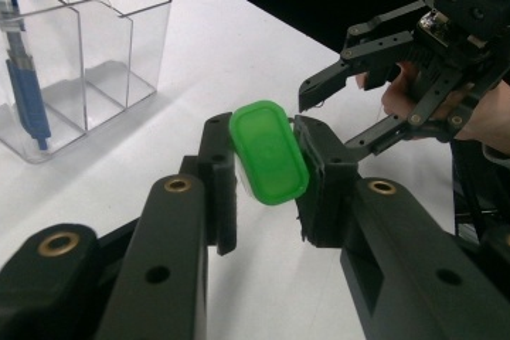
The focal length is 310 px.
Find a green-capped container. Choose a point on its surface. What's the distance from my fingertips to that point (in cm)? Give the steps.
Where the fingertips would meet: at (255, 156), depth ≈ 10.8 cm
Green-capped container: at (265, 145), depth ≈ 9.3 cm
Ahead = object depth − fingertip depth = 9.3 − 10.8 = -1.5 cm
Right of the fingertips ≈ 0.2 cm
Down from the fingertips ≈ -0.3 cm
Distance = √(ahead² + right² + down²) = √((-1.5)² + 0.2² + (-0.3)²) = 1.5 cm
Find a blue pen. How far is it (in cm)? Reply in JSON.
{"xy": [20, 61], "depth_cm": 15.2}
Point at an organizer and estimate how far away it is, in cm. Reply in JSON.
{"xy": [55, 60], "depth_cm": 16.8}
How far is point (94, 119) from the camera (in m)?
0.233
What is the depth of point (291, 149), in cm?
9.3
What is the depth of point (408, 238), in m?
0.063
